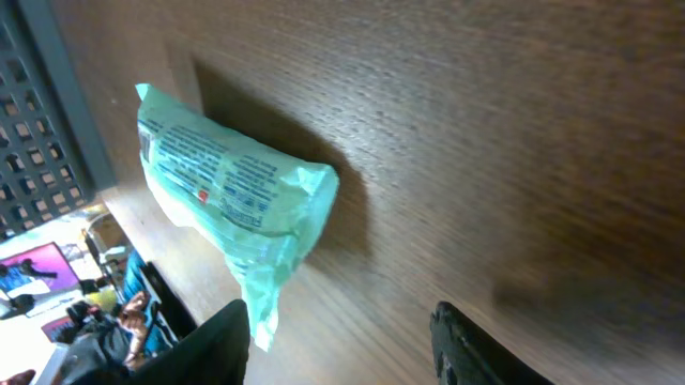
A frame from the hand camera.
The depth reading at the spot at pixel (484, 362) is 2.5 in.
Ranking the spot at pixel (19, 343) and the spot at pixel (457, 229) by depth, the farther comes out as the spot at pixel (19, 343).
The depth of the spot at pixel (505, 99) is 2.8 in.
